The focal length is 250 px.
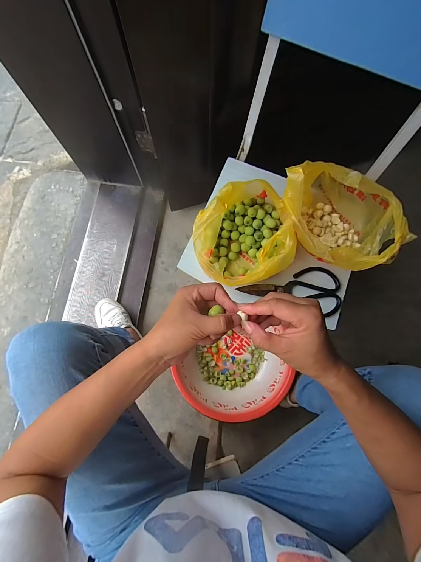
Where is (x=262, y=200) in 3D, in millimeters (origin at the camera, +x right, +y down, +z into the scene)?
(111, -171, 534)

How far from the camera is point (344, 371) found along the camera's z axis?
0.287 metres

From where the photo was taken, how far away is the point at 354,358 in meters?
0.871

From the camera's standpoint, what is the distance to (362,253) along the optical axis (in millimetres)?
443

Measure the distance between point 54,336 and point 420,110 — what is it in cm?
69.8

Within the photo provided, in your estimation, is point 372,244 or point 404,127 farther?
point 404,127

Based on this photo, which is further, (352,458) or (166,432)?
(166,432)

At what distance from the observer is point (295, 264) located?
52.0cm

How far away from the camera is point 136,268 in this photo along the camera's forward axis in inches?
34.27

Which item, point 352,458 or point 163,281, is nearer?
point 352,458

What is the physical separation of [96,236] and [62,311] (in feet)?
0.920

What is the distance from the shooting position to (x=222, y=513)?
12.11 inches

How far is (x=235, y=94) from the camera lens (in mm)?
567

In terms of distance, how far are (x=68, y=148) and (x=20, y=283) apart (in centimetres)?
49.8

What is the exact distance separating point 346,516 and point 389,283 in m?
0.783

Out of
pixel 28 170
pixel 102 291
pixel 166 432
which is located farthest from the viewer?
pixel 28 170

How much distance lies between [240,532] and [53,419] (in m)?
0.246

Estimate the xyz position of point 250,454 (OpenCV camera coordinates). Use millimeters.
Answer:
(124, 540, 781)

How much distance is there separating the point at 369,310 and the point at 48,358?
96.9cm

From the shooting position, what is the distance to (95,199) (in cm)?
94.0

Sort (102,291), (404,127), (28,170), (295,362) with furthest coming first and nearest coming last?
(28,170), (102,291), (404,127), (295,362)

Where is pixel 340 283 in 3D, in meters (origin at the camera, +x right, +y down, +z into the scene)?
(0.267, 0.005, 0.516)

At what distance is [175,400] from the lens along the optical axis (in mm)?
805
